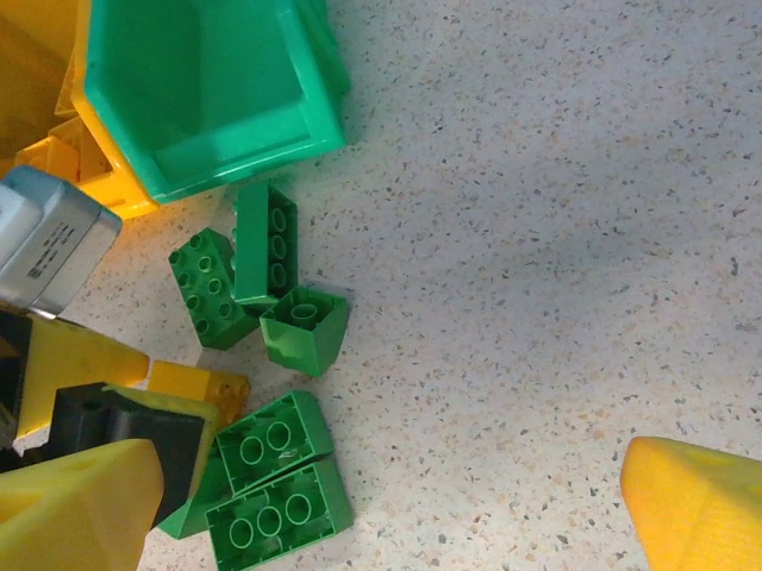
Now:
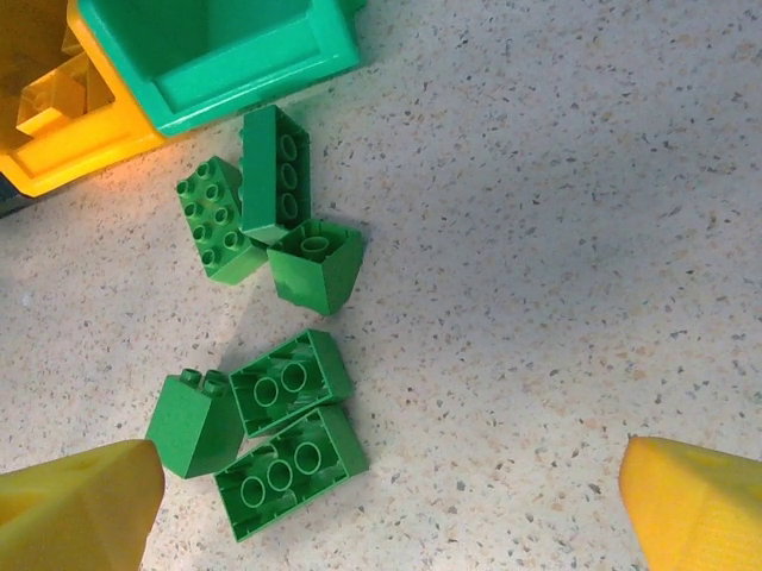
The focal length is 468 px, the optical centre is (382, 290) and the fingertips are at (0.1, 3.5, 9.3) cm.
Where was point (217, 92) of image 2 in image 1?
[212, 166]
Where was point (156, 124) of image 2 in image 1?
[152, 193]
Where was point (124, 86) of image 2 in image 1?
[123, 158]
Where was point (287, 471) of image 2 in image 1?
[277, 518]
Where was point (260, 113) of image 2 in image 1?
[253, 188]
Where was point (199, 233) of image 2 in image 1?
[193, 303]
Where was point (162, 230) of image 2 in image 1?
[152, 289]
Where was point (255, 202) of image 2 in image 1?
[247, 273]
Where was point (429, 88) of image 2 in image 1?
[408, 168]
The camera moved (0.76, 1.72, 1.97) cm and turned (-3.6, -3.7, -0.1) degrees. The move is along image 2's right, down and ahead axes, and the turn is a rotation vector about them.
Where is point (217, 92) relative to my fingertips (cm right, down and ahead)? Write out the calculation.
Match in image 1: (212, 166)
Lens distortion: small
Corrected for the turn = (212, 166) rotated by (3.6, 3.7, 0.1) degrees = (243, 137)
Parallax in y = 137 - 92 = 45 px
Pixels from centre = 137 - 290 = -153 px
Depth = (focal length * move down - pixels from centre * move ahead) / parallax = (468 * 1.72 - (-153) * 1.97) / 45 = (804.96 - (-301.41)) / 45 = 1106.37 / 45 = 24.6 cm
Right of the camera ≈ -8.8 cm
Down from the camera ≈ -10.6 cm
From the fingertips = (right, down, depth) - fingertips = (-8.8, -10.6, 24.6) - (0.1, 3.5, 9.3) = (-8.9, -14.1, 15.3) cm
Is that point where the fingertips would close? no
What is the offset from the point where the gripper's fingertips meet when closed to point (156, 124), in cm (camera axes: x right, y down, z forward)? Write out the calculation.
Match in image 1: (152, 193)
Lens distortion: small
Corrected for the turn = (152, 193) rotated by (3.6, 3.7, 0.1) degrees = (186, 165)
Parallax in y = 165 - 124 = 41 px
Pixels from centre = 165 - 290 = -125 px
Depth = (focal length * move down - pixels from centre * move ahead) / parallax = (468 * 1.72 - (-125) * 1.97) / 41 = (804.96 - (-246.25)) / 41 = 1051.21 / 41 = 25.6 cm
Right of the camera ≈ -12.5 cm
Down from the camera ≈ -9.2 cm
From the fingertips = (right, down, depth) - fingertips = (-12.5, -9.2, 25.6) - (0.1, 3.5, 9.3) = (-12.6, -12.7, 16.3) cm
Is that point where the fingertips would close? no
